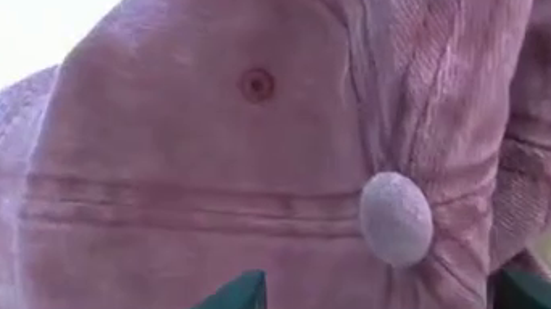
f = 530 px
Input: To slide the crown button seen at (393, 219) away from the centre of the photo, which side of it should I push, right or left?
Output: left
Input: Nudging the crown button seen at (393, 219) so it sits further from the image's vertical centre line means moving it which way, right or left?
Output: right
